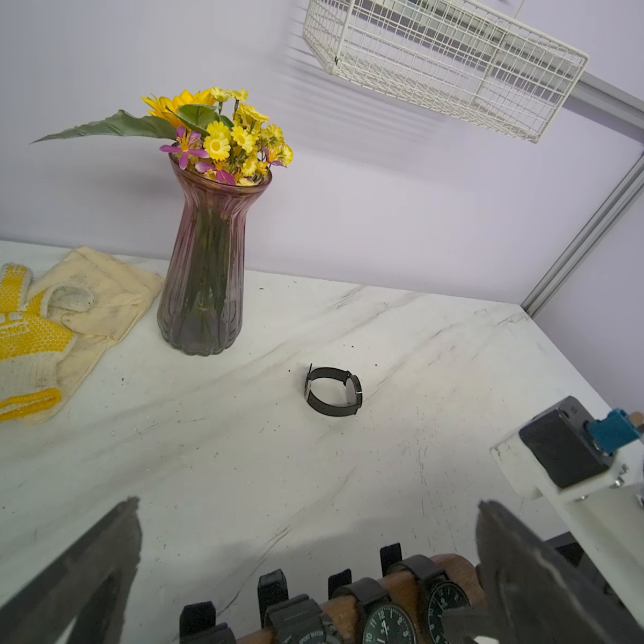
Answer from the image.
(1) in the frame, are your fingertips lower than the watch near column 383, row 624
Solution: no
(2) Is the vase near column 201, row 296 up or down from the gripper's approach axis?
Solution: down
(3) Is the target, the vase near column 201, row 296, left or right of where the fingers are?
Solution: left
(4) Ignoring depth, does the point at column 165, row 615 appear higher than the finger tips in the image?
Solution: no
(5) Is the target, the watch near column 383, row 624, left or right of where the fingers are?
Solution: right
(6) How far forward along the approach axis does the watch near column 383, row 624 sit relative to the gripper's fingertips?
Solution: 5.8 cm
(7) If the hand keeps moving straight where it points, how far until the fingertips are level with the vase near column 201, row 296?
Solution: 31.0 cm
